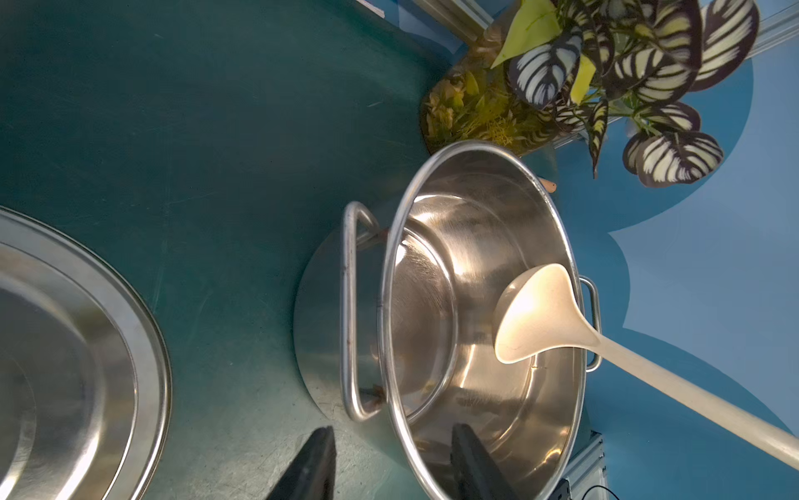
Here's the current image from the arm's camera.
how far to strafe and how far to raise or lower to aim at the potted plant
Round it.
Answer:
14 cm right, then 12 cm up
With a tolerance of 2.1 cm, is the gripper pointed at the pot at (378,320)? True or false?
Answer:
True
Distance the end effector must still advance to draw level with the pot at (378,320)? Round it.
Answer:
About 5 cm
How far past the fingertips, in the pointing direction, is the potted plant? Round it.
Answer:
About 20 cm
